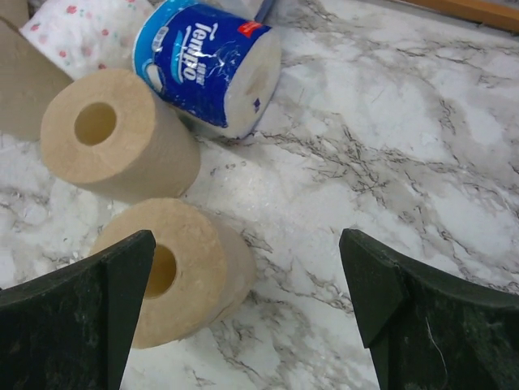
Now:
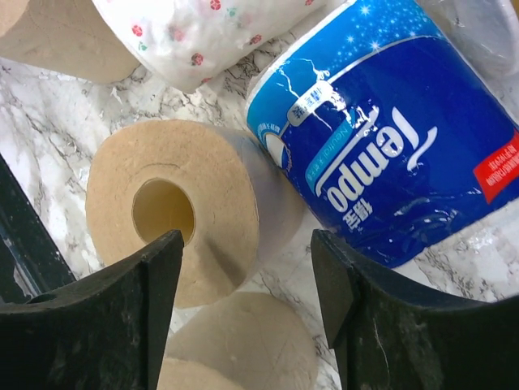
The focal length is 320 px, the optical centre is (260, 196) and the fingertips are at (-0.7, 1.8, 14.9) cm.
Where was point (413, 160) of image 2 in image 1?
[212, 36]
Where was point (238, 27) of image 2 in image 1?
[121, 45]
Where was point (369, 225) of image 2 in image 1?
[207, 74]
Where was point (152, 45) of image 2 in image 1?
[73, 61]
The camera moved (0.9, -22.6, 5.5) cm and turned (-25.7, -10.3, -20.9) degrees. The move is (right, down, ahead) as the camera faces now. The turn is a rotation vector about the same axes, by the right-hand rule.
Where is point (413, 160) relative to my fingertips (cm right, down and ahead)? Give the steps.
Match in image 1: (212, 36)
Lens distortion: small
With the camera's turn undone = (212, 36) rotated by (25.7, 10.3, 20.9) degrees = (385, -216)
Shift in y = -216 − 160 = -376 px
Pixels from centre = -216 − 196 = -412 px
Depth = (focal length × move down − pixels from centre × move ahead) ÷ shift = (320 × (-22.6) − (-412) × 5.5) ÷ (-376) = (-7232 − (-2266)) ÷ (-376) = -4966 ÷ (-376) = 13.2 cm
Right of the camera = (x − centre x) × depth ÷ focal length = (413 − 260) × 13.2 ÷ 320 = 6.3 cm
Down from the camera = (y − centre y) × depth ÷ focal length = (160 − 196) × 13.2 ÷ 320 = -1.5 cm
From the fingertips = (right, down, depth) − fingertips = (6.3, -1.5, 13.2) − (-0.7, 1.8, 14.9) = (7.0, -3.3, -1.7) cm
If I closed now, would that point be between the fingertips? no
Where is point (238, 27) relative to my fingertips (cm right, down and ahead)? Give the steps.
Match in image 1: (121, 45)
Lens distortion: small
With the camera's turn undone = (121, 45) rotated by (25.7, 10.3, 20.9) degrees = (256, -232)
Shift in y = -232 − 27 = -259 px
Pixels from centre = -232 − 196 = -428 px
Depth = (focal length × move down − pixels from centre × move ahead) ÷ shift = (320 × (-22.6) − (-428) × 5.5) ÷ (-259) = (-7232 − (-2354)) ÷ (-259) = -4878 ÷ (-259) = 18.8 cm
Right of the camera = (x − centre x) × depth ÷ focal length = (238 − 260) × 18.8 ÷ 320 = -1.3 cm
Down from the camera = (y − centre y) × depth ÷ focal length = (27 − 196) × 18.8 ÷ 320 = -9.9 cm
From the fingertips = (right, down, depth) − fingertips = (-1.3, -9.9, 18.8) − (-0.7, 1.8, 14.9) = (-0.6, -11.7, 3.9) cm
If I closed now, would that point be between the fingertips? no
